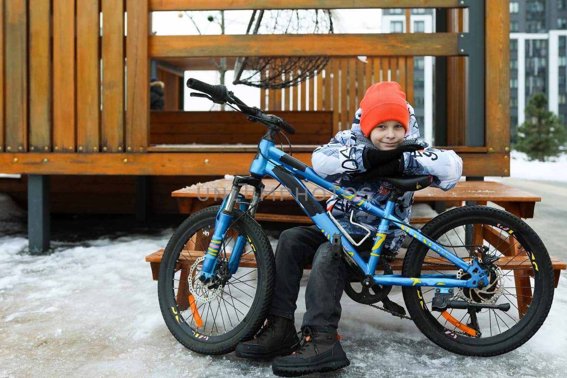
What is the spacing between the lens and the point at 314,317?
79.9 inches

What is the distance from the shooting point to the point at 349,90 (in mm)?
9590

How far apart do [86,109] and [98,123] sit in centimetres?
14

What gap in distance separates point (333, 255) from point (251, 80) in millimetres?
5421

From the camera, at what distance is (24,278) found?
340cm

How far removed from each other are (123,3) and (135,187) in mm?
2545

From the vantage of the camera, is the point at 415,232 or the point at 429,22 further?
the point at 429,22

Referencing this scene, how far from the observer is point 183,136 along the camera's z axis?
23.2 ft

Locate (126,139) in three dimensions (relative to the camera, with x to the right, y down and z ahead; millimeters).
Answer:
(-1172, -367, 4076)

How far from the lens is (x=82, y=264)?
3.78 metres

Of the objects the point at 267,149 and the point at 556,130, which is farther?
the point at 556,130

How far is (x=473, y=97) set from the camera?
3.82m

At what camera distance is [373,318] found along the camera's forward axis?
2.66m

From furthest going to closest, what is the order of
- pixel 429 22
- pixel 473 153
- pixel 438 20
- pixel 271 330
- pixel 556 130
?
pixel 429 22
pixel 556 130
pixel 438 20
pixel 473 153
pixel 271 330

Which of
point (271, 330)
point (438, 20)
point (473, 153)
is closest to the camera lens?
point (271, 330)

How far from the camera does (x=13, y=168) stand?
4.16m

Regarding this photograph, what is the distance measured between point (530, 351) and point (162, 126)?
18.6ft

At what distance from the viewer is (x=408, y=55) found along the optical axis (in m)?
3.97

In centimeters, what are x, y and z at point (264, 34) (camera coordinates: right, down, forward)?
(-13, -111, 393)

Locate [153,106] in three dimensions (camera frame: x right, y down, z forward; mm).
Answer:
(-2097, -1324, 8804)

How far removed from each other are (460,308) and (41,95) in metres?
3.40

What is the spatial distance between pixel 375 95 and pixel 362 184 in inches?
15.1

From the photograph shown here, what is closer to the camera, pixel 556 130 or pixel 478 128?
pixel 478 128
